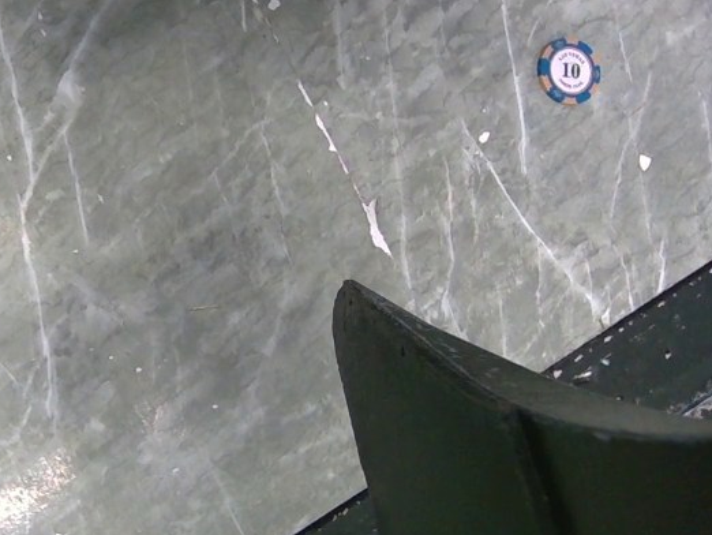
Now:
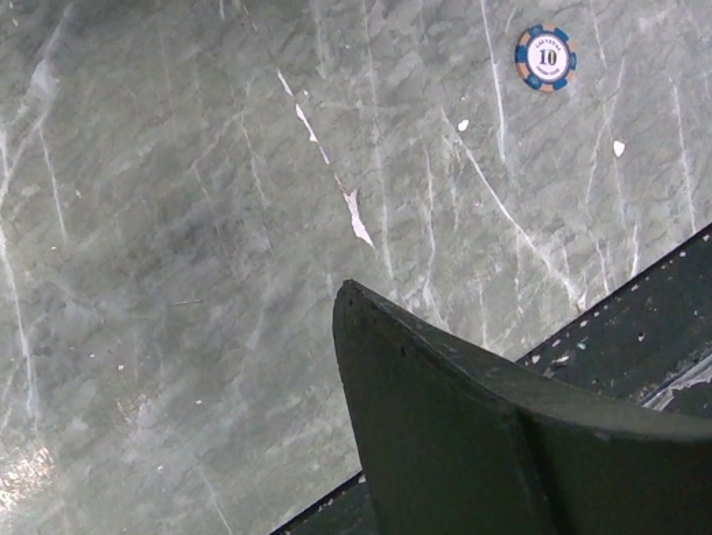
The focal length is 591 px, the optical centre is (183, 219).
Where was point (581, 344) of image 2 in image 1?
[605, 360]
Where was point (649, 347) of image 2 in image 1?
[677, 365]
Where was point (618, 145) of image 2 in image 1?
[644, 159]
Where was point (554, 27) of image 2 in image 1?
[578, 41]
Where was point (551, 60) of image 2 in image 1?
[575, 73]
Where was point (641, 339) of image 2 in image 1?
[668, 356]
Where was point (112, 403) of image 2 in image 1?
[129, 405]
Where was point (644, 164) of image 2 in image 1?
[671, 179]
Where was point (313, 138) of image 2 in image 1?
[332, 148]
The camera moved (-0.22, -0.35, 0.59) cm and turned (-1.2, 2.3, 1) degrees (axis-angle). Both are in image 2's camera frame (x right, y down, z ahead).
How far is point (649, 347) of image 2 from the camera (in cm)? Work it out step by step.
Match in image 1: (677, 365)
Lens distortion: too large to triangulate
Estimated depth ≈ 35.2 cm
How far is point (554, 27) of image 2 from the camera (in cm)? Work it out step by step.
Match in image 1: (578, 41)
Lens distortion: small
With the camera's turn undone = (578, 41) rotated by (1.2, -2.3, -1) degrees = (544, 26)
Shift in x = 544 − 554 = -10 px
Pixels from centre = 544 − 183 = 361 px
Depth = (focal length × move right − pixels from centre × move ahead) / shift = (591 × (-0.22) − 361 × 0.59) / (-10) = (-130.02 − 212.99) / (-10) = -343.01 / (-10) = 34.3 cm
